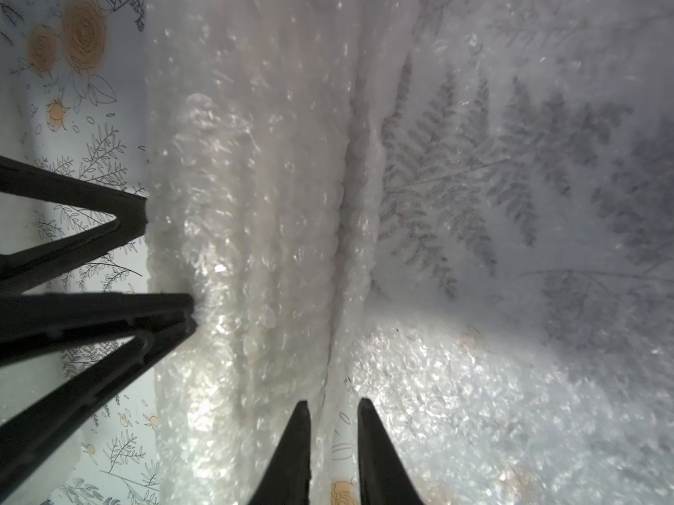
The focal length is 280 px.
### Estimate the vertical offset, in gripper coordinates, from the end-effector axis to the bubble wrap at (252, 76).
Up by 95 millimetres

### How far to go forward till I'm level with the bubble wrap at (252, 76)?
~34 millimetres

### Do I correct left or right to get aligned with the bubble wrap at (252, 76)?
Left

